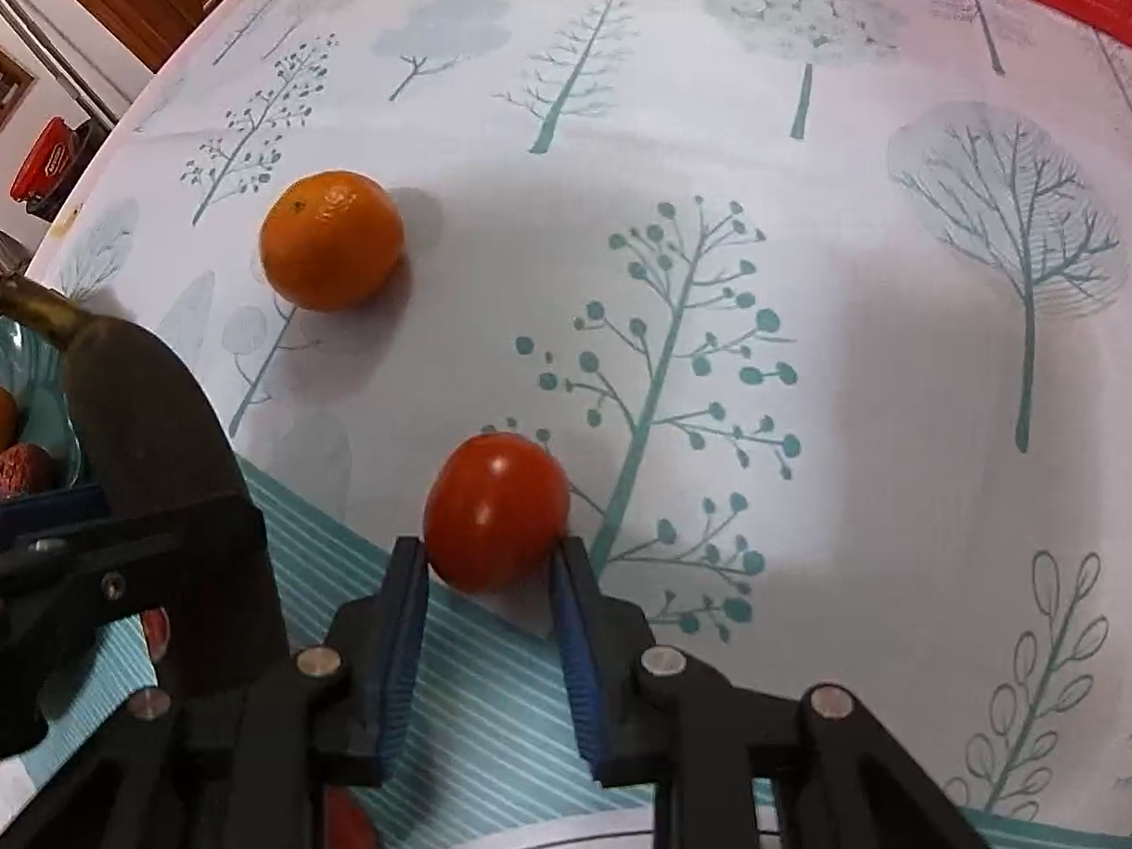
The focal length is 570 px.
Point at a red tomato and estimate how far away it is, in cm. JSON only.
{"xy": [497, 502], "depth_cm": 11.2}
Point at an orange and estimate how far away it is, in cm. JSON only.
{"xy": [333, 234], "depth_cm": 15.0}
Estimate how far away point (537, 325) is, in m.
0.153
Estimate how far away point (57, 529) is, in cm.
7.7
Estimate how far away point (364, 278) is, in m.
0.160
